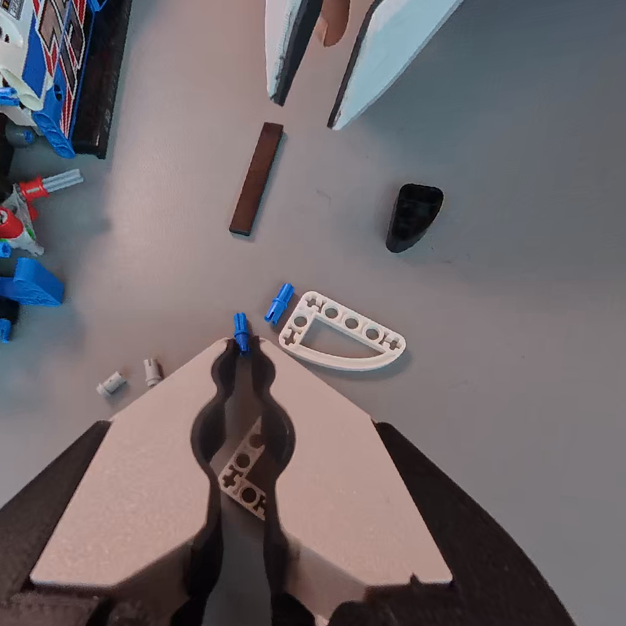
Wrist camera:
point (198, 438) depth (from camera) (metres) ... 0.087
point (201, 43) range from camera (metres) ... 0.201
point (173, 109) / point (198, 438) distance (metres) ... 0.153
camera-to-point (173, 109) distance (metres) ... 0.188
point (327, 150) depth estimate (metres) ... 0.186
